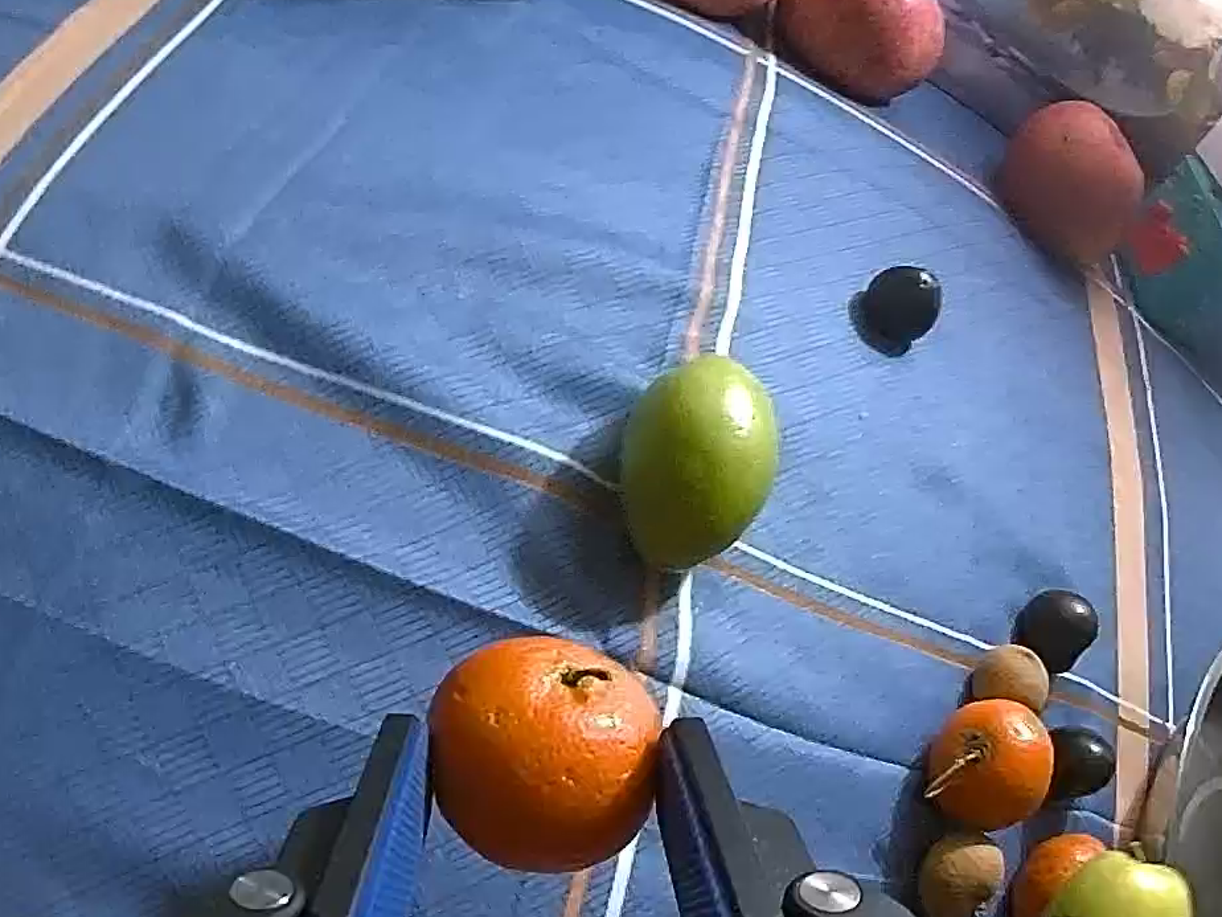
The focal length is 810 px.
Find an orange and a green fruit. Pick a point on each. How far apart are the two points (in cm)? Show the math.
Orange: pixel (545, 735), depth: about 11.5 cm
Green fruit: pixel (700, 436), depth: about 17.7 cm
Offset in the image plane: about 6.1 cm
Depth offset = 17.7 - 11.5 = 6.2 cm
Straight-line distance = sqrt(offset in the image plane^2 + depth offset^2) = sqrt(6.1^2 + 6.2^2) = 8.7 cm
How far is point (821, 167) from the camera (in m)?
0.278
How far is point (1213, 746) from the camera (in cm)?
25.3
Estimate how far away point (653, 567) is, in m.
0.189
